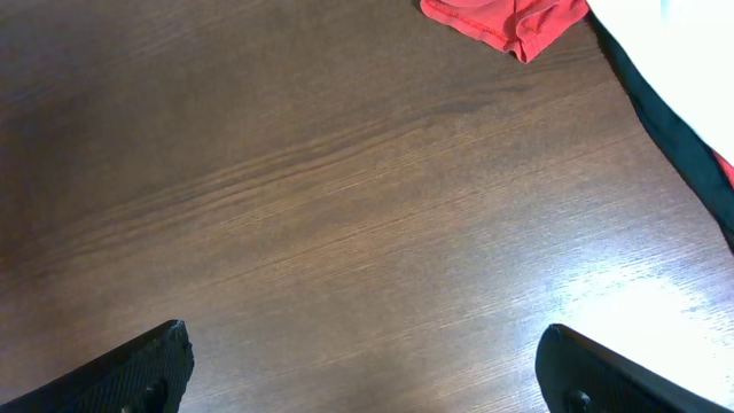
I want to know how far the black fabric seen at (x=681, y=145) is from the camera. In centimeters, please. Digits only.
33.5
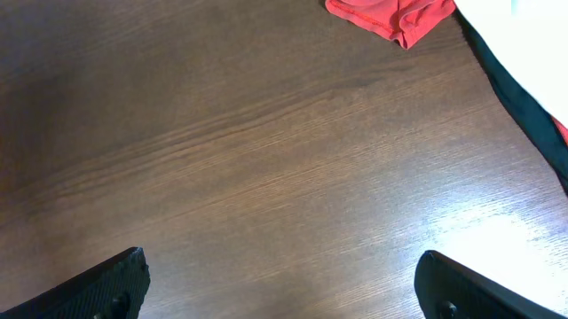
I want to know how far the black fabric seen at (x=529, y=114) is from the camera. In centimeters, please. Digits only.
33.4
